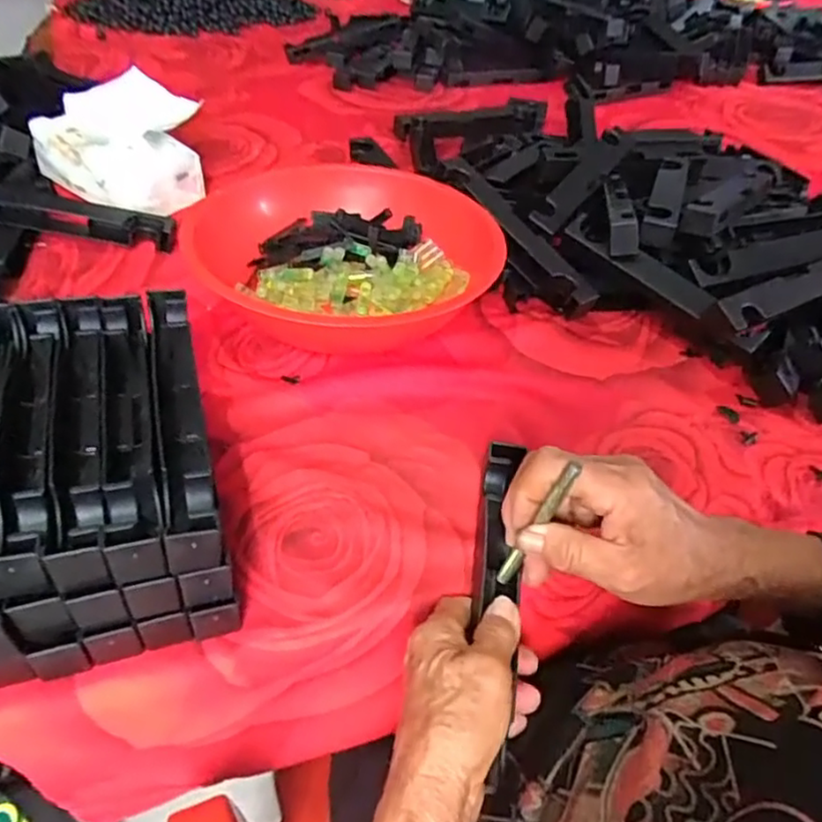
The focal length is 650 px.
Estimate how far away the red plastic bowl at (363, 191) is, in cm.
54.4
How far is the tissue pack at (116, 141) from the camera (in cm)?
67.5
